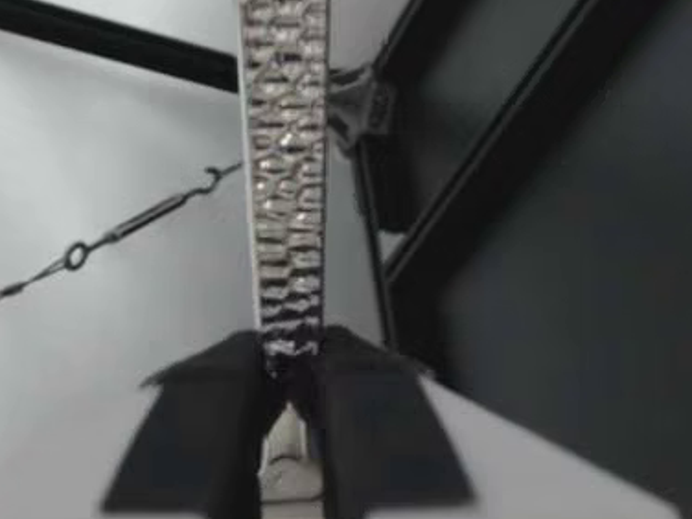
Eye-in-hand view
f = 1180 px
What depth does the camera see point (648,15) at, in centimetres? Estimated at 54.4 cm.
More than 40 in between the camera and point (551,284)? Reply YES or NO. NO
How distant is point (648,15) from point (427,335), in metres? 0.226 m
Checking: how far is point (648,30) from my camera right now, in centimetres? About 54.2 cm.
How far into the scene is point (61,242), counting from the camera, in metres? Roughly 0.695 m from the viewpoint.
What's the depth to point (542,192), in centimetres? That's 59.6 cm.
